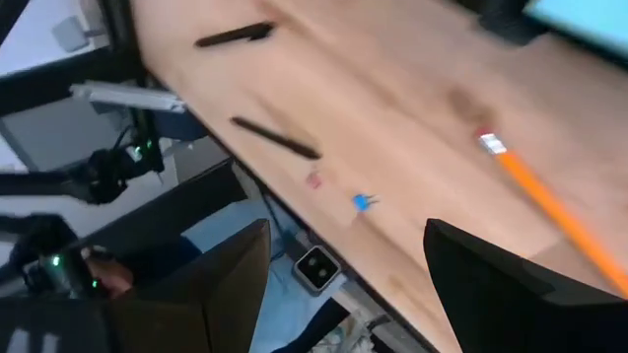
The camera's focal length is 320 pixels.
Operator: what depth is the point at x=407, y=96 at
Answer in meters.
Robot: 0.227m
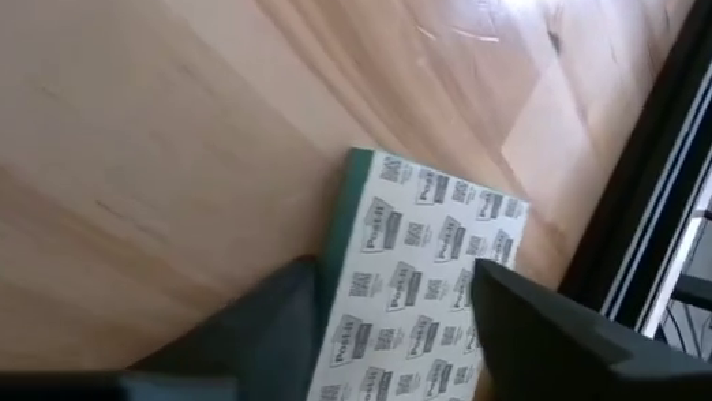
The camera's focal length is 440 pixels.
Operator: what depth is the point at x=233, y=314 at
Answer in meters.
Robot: 0.076m
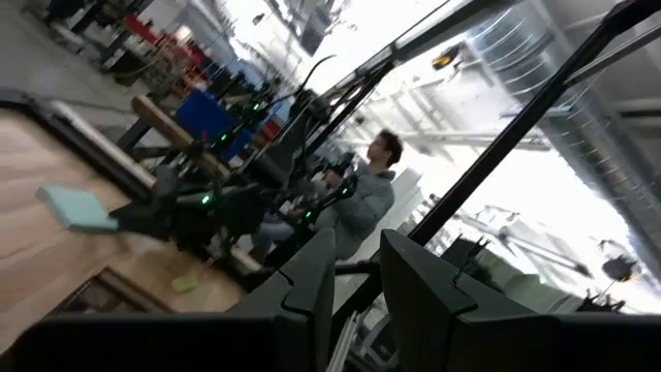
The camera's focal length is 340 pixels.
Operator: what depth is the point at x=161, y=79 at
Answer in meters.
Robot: 5.019m
